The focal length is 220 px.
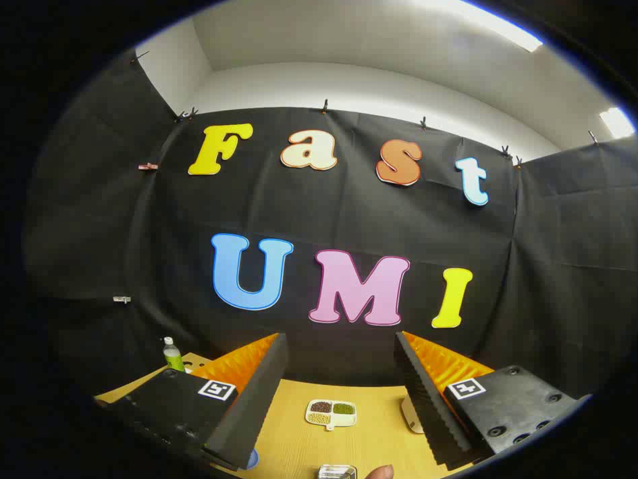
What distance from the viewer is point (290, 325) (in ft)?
2.482

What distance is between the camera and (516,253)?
2.393 ft

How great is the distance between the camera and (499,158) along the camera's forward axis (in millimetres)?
797

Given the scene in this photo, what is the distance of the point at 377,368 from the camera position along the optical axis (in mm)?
720

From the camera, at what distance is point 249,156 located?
83.2 cm

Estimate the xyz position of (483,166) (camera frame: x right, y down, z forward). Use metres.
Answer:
(0.777, -0.420, 0.795)

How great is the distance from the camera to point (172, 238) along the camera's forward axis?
0.817 meters

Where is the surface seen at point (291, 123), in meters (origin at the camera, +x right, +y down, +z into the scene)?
(-0.136, -0.581, 0.842)

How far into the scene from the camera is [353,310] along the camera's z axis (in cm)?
75.1

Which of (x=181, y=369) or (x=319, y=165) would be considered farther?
(x=319, y=165)

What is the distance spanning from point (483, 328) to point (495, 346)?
19.0cm

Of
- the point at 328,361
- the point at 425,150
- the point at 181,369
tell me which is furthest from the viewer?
the point at 425,150

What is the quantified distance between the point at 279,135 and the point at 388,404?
1.281 m

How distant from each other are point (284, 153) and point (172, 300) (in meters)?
0.864

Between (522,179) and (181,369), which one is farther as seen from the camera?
(522,179)

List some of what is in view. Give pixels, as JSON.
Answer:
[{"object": "worktop", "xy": [373, 440]}]

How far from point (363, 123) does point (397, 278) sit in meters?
0.756

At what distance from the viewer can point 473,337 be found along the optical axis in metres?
0.714
